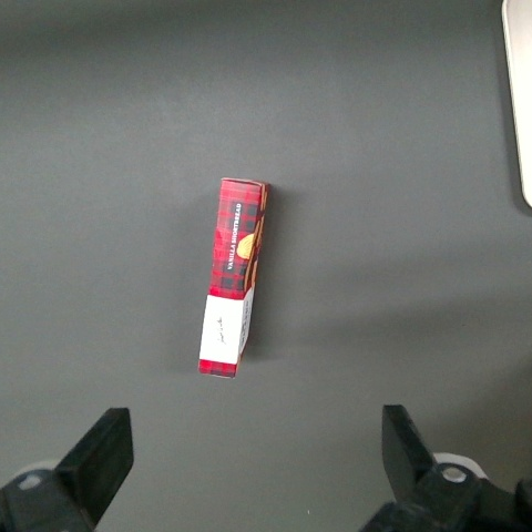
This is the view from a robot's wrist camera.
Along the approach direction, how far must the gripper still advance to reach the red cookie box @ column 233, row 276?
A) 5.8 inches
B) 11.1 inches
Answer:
B
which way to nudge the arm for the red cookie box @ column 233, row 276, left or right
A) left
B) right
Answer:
A
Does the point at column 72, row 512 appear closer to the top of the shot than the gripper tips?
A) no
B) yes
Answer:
A
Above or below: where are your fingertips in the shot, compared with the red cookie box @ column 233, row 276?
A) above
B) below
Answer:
B
